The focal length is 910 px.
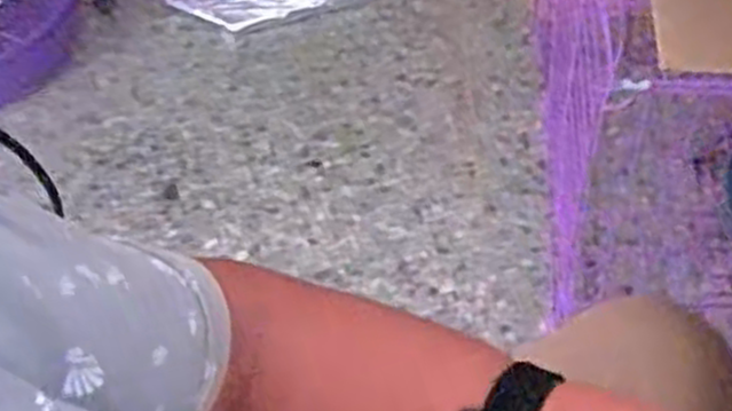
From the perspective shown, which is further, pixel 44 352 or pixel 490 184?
pixel 490 184

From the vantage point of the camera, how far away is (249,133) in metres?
1.27

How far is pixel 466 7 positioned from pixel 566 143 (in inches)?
11.28

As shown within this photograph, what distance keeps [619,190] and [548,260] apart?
14.8 centimetres

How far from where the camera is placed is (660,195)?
1164 mm

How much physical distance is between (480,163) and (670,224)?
0.848ft

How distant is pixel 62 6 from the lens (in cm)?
147.3

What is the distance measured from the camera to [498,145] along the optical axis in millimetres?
1221

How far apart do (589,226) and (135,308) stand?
0.90 meters

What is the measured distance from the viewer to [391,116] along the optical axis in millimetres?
1268

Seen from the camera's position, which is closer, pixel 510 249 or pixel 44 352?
pixel 44 352

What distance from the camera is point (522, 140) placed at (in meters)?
1.22

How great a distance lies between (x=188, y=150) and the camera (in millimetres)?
1265

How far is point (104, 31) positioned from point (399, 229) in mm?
609

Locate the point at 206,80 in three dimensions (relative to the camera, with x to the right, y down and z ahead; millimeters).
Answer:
(-223, -176, 1297)

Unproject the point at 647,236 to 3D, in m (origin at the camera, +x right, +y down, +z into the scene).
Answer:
(0.354, 0.039, 1.132)

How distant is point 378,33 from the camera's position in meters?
1.33

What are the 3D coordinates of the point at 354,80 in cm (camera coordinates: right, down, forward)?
(-1.6, -17.9, 130.5)

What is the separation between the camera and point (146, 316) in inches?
12.97

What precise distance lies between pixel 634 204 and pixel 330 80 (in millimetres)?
463

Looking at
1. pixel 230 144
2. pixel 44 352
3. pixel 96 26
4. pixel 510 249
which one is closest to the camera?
pixel 44 352

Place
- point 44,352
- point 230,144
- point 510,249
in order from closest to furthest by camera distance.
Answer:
1. point 44,352
2. point 510,249
3. point 230,144
